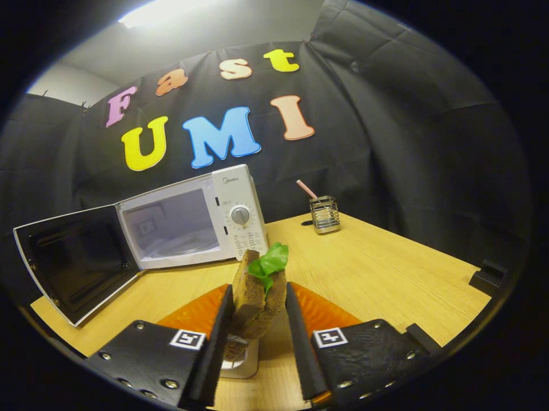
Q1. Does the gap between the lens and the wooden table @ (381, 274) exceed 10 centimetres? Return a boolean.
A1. True

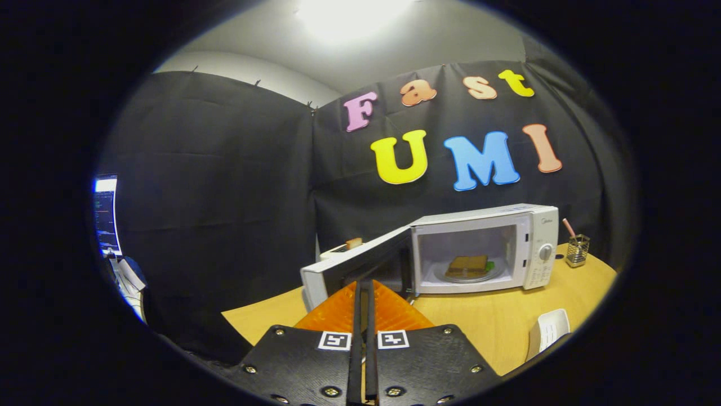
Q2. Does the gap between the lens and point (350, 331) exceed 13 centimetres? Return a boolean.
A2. False

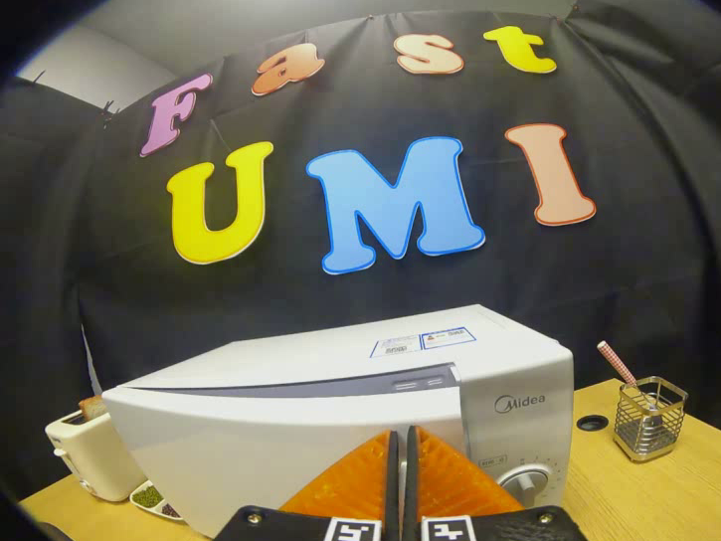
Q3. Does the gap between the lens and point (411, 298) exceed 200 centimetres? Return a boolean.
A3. False

